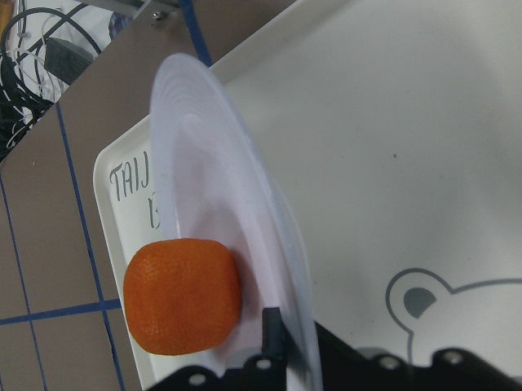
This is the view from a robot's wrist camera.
Work out how far left or right the orange is from the claw.
1) left: 52 mm
2) right: 52 mm
Answer: 1) left: 52 mm
In the tool frame, what's the up-or-down component of the offset to the orange from the tool axis?
Answer: up: 7 mm
How far forward of the tool tip is the orange, along the tool axis?
1) 82 mm
2) 32 mm
3) 51 mm
4) 132 mm
Answer: 2) 32 mm
